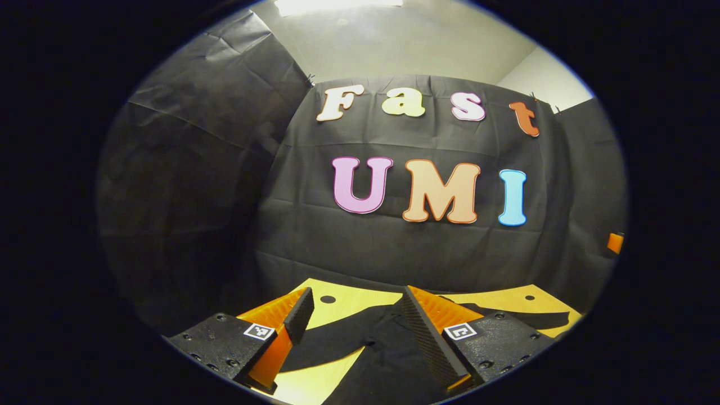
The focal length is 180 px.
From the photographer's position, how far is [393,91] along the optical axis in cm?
82.8

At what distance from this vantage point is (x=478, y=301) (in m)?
0.46

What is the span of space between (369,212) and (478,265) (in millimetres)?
572

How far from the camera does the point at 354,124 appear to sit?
2.871 feet

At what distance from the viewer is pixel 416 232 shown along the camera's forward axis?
2.350ft

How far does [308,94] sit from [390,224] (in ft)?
3.67

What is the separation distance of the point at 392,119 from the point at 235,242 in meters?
1.03

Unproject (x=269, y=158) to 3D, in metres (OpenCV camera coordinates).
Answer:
(-0.487, -0.282, 0.845)

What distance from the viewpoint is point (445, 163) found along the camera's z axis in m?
0.71

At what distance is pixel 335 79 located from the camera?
3.369 feet

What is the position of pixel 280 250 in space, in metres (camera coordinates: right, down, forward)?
(-0.414, 0.277, 0.850)

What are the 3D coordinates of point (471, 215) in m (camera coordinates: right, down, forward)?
(0.473, 0.054, 0.648)

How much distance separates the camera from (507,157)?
60.2cm

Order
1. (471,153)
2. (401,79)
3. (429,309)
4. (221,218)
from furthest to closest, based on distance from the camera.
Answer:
(401,79) → (471,153) → (221,218) → (429,309)

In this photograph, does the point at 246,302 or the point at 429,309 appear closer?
the point at 429,309

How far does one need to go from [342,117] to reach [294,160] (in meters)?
0.39

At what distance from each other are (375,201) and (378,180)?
0.364 feet

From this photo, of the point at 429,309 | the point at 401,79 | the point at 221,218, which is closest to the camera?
the point at 429,309

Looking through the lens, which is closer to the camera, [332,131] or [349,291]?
[349,291]

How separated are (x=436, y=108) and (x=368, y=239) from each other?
0.84 m

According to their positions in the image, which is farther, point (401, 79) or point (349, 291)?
point (401, 79)

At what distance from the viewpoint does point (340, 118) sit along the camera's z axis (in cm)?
90.5

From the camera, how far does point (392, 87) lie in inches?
32.87
